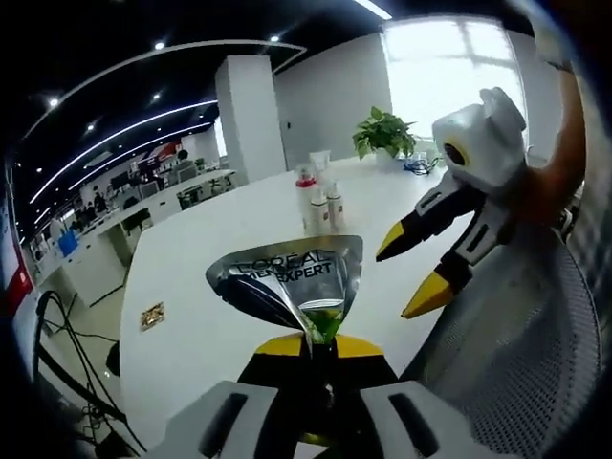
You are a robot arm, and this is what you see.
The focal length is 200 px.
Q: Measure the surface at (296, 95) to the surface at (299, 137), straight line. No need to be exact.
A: approx 82cm
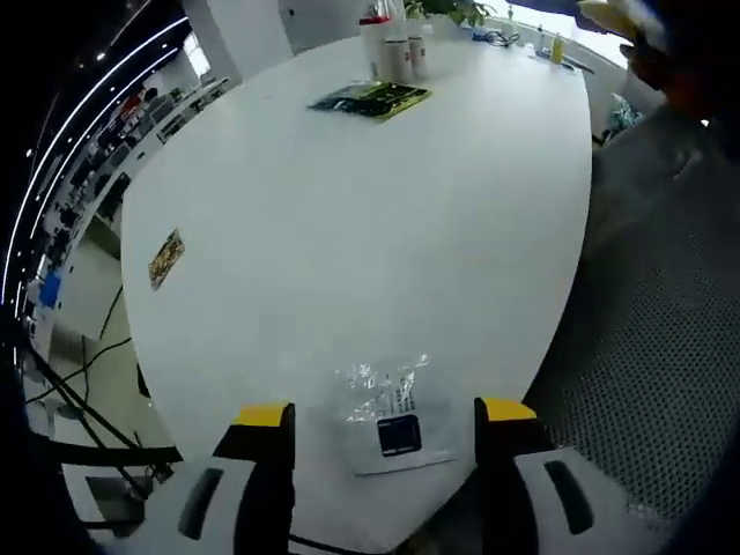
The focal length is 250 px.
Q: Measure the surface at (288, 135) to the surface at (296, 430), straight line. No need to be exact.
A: approx 32cm
